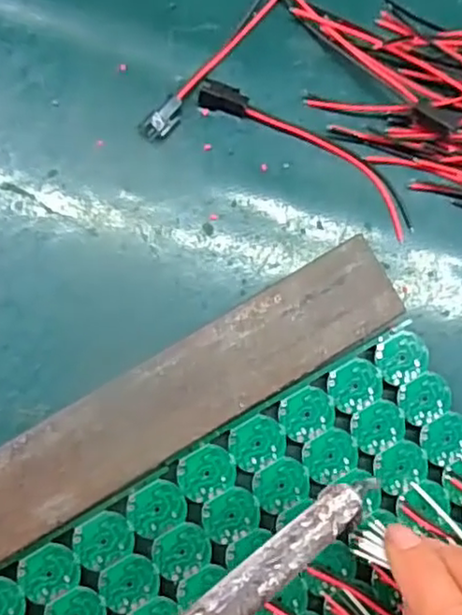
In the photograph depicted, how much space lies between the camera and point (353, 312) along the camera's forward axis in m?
0.245

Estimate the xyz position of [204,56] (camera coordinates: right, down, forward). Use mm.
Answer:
(-10, -96, 268)

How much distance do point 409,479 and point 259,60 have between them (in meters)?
0.175

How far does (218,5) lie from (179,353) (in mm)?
138

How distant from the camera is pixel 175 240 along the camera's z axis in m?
0.258

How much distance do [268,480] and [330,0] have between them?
191 millimetres

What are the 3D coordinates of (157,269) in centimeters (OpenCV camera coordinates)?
(-2.8, -1.4, 25.7)

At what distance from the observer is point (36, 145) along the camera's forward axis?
25.9 centimetres

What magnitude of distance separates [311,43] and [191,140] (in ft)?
0.207

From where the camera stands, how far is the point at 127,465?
23.3 cm

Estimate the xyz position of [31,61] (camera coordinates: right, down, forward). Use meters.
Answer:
(-0.074, -0.091, 0.263)

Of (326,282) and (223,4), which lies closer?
(326,282)

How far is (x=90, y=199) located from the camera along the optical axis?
0.845 ft

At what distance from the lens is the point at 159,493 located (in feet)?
0.780

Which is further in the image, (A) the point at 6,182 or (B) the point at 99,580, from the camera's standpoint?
(A) the point at 6,182

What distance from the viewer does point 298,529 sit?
183 millimetres

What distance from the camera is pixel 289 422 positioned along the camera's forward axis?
245 mm

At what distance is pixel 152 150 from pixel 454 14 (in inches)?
5.43

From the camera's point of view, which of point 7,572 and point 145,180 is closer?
point 7,572

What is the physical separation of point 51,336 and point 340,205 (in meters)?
0.123

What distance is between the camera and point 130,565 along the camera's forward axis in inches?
9.20
